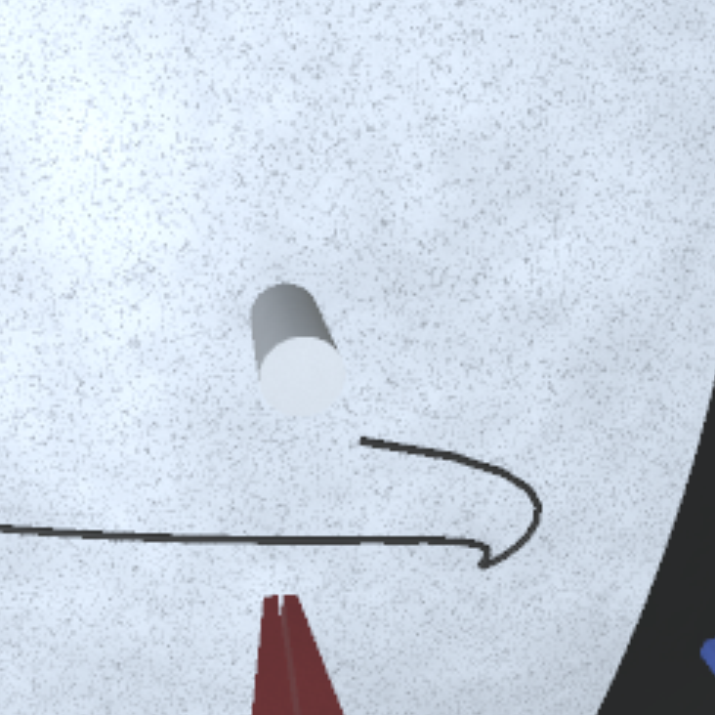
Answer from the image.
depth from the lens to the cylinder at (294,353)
Somewhere near 19.8cm.
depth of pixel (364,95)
Somewhere near 22.7cm.
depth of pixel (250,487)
Somewhere near 27.5cm.
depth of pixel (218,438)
Somewhere near 26.4cm.
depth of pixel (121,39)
Somewhere near 20.4cm.
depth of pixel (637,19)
Somewhere near 23.5cm.
